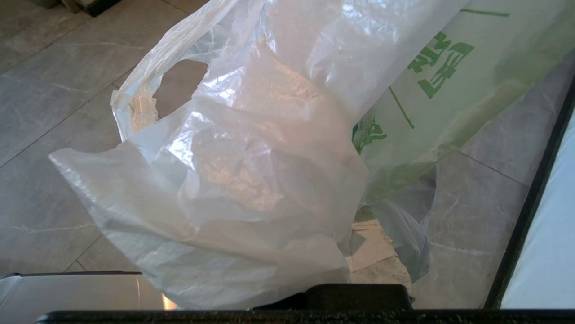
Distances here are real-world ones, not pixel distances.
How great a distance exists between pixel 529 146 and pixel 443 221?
37.0 centimetres

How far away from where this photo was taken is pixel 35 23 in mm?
1167

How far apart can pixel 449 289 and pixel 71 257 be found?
35.57 inches

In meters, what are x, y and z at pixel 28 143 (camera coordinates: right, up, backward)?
(-0.793, 0.055, -0.880)

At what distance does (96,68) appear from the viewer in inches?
40.38

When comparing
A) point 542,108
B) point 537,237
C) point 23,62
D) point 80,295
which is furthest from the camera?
point 23,62

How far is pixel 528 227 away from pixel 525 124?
0.350 meters

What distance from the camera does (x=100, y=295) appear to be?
422 millimetres

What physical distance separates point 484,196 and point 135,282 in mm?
809

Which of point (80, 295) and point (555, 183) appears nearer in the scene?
point (80, 295)

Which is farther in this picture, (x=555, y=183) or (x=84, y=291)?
(x=555, y=183)

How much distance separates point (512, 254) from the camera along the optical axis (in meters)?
0.659

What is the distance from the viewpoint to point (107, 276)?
0.432 meters

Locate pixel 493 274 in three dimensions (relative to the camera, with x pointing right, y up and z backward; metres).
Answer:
(0.478, -0.261, -0.667)

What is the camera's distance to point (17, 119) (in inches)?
36.51

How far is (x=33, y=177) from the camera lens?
2.702ft

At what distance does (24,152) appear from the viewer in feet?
2.833

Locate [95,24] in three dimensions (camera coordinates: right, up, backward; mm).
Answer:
(-767, 543, -1148)

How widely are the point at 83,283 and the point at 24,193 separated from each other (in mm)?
570

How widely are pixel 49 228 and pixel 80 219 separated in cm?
7.7

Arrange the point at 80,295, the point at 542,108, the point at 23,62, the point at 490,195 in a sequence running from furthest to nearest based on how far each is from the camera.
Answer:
the point at 23,62 > the point at 542,108 > the point at 490,195 > the point at 80,295

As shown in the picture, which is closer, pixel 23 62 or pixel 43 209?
pixel 43 209

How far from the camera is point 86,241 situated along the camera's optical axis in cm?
72.7
